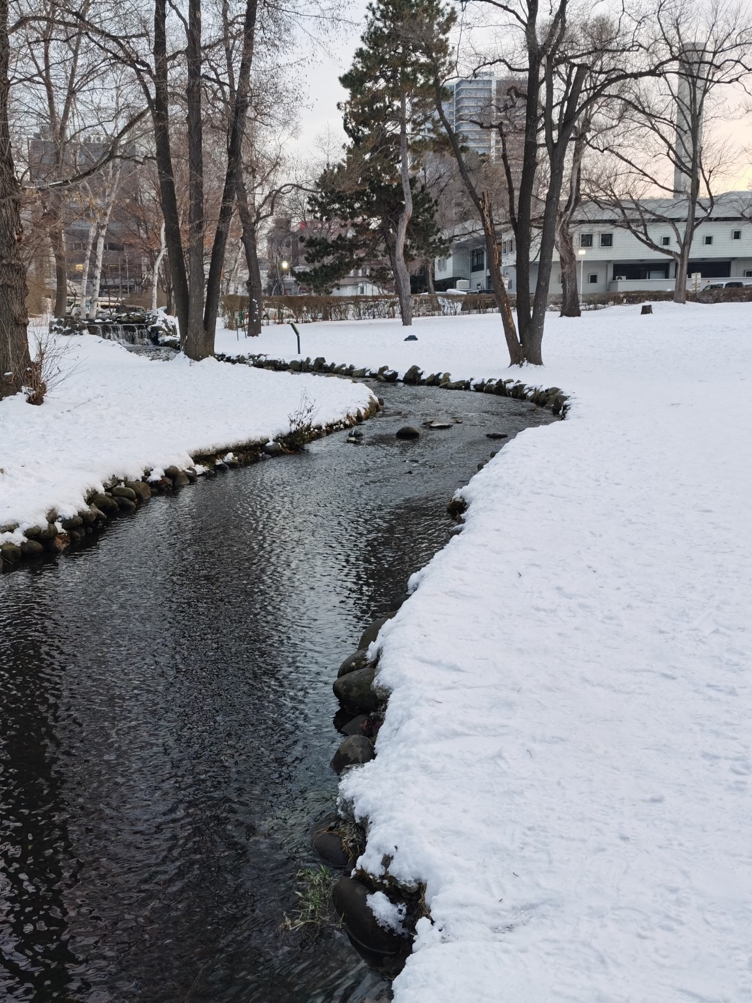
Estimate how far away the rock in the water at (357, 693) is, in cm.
539.1
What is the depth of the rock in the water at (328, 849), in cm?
398.0
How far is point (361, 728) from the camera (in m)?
5.098
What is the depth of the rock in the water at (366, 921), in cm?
349.2
